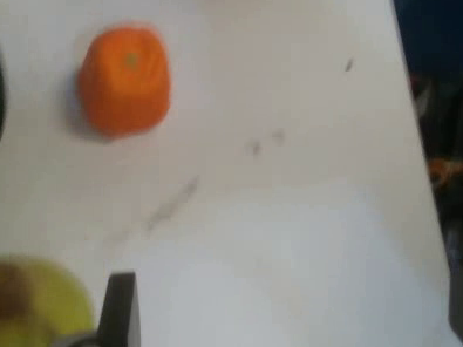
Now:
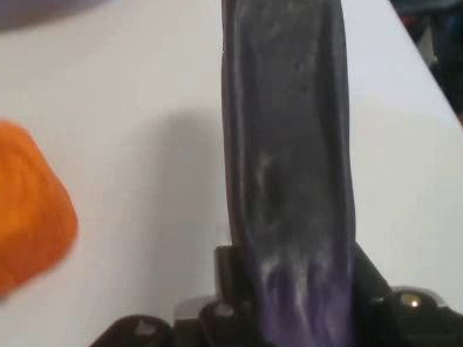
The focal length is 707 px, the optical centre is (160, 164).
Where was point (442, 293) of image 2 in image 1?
[373, 224]
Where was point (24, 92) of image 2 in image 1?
[152, 23]
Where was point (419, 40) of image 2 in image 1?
[418, 94]
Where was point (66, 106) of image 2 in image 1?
[176, 40]
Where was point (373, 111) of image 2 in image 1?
[367, 107]
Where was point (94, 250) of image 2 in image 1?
[171, 130]
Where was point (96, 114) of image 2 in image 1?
[194, 51]
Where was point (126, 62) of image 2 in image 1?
[221, 26]
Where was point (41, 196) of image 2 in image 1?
[162, 80]
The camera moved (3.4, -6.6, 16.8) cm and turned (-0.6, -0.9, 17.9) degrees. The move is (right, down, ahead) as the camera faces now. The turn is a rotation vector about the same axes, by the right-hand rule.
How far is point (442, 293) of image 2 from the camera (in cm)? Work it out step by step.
In image 1: (373, 224)
Lens distortion: small
Without the rotation = (373, 224) rotated by (0.6, 0.9, -17.9) degrees = (392, 147)
Disparity in y = 147 − 293 = -146 px
Pixels from centre = 147 − 164 = -17 px
Depth = (focal length × move down − pixels from centre × move ahead) ÷ disparity = (707 × (-6.6) − (-17) × 16.8) ÷ (-146) = (-4666.2 − (-285.6)) ÷ (-146) = -4380.6 ÷ (-146) = 30.0 cm
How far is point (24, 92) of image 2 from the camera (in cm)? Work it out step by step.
In image 1: (152, 23)
Lens distortion: small
Without the rotation = (152, 23) rotated by (0.6, 0.9, -17.9) degrees = (119, 23)
Disparity in x = 119 − 24 = 95 px
Pixels from centre = 119 − 160 = -41 px
Depth = (focal length × move right − pixels from centre × move ahead) ÷ disparity = (707 × 3.4 − (-41) × 16.8) ÷ 95 = (2403.8 − (-688.8)) ÷ 95 = 3092.6 ÷ 95 = 32.6 cm
